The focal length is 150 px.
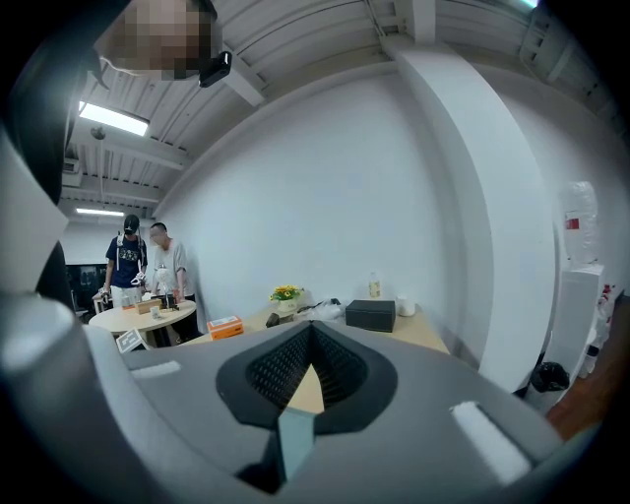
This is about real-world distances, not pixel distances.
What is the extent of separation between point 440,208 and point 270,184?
1.261 m

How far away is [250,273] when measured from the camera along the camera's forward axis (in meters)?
1.256

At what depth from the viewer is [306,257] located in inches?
41.32

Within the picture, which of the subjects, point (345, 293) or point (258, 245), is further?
point (258, 245)

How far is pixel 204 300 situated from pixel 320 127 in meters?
2.283

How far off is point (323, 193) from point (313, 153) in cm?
35.6

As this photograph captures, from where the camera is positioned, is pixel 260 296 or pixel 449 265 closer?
pixel 449 265

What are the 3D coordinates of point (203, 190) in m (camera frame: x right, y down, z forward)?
(-1.469, -0.772, 1.592)

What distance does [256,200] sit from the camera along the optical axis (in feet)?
4.031

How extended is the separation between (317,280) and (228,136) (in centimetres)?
186.1

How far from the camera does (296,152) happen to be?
1.074 metres

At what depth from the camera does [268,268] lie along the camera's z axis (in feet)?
3.864

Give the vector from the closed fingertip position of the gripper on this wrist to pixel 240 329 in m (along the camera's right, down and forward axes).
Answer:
(-0.362, 0.340, 0.527)

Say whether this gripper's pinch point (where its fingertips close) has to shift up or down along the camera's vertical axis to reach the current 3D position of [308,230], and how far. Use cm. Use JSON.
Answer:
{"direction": "up", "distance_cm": 18.6}

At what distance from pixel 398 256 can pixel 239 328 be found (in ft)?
3.128

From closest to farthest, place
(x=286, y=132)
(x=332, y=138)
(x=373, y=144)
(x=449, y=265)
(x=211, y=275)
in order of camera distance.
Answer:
(x=449, y=265), (x=373, y=144), (x=332, y=138), (x=286, y=132), (x=211, y=275)

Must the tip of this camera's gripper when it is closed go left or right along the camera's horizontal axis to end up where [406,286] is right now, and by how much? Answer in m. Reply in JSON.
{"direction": "right", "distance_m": 0.552}

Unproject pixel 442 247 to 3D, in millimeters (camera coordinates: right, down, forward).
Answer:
(752, -12, 725)

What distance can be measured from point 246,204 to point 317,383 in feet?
4.574

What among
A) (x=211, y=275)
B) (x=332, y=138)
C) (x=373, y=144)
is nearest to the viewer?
(x=373, y=144)

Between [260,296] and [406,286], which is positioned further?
[260,296]

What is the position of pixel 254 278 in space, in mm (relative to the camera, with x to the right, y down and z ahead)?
(-539, 251, 1237)

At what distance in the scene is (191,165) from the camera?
63.38 inches

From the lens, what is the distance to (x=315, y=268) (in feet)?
3.360

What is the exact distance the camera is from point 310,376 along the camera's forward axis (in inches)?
14.00

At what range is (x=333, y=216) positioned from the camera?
0.976 metres

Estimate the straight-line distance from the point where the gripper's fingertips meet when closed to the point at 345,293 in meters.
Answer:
0.894
